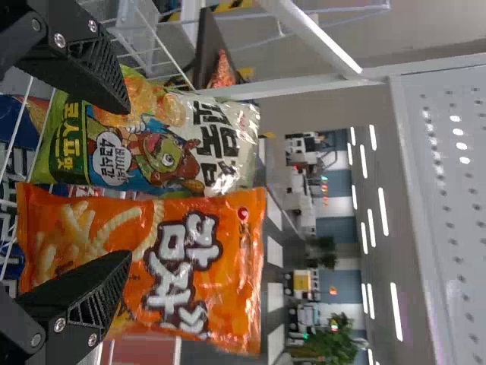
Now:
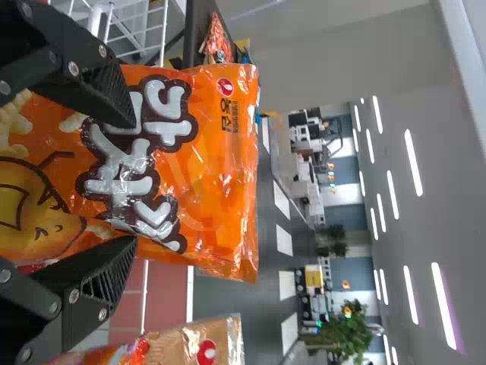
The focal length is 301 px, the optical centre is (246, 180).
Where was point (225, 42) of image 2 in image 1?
[230, 79]
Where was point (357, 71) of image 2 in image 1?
[352, 102]
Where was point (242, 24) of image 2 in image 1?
[246, 53]
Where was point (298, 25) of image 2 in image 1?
[298, 58]
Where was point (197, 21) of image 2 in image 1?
[205, 59]
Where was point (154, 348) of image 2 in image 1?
out of view
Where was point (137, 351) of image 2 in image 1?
out of view
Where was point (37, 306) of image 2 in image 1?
on the gripper
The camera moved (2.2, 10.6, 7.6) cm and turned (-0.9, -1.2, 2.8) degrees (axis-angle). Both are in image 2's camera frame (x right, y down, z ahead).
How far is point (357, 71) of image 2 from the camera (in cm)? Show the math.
In image 1: (352, 102)
Lens distortion: small
Corrected for the turn = (352, 102) rotated by (0.9, 1.2, -2.8) degrees = (356, 91)
Parallax in y = 91 − 71 = 20 px
Pixels from centre = 91 − 180 = -89 px
Depth = (focal length × move down − pixels from centre × move ahead) ÷ parallax = (301 × 10.6 − (-89) × 7.6) ÷ 20 = (3190.6 − (-676.4)) ÷ 20 = 3867 ÷ 20 = 193.3 cm
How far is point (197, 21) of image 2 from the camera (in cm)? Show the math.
In image 1: (205, 59)
Lens distortion: small
Corrected for the turn = (205, 59) rotated by (0.9, 1.2, -2.8) degrees = (205, 56)
Parallax in y = 56 − 21 = 35 px
Pixels from centre = 56 − 180 = -124 px
Depth = (focal length × move down − pixels from centre × move ahead) ÷ parallax = (301 × 10.6 − (-124) × 7.6) ÷ 35 = (3190.6 − (-942.4)) ÷ 35 = 4133 ÷ 35 = 118.1 cm
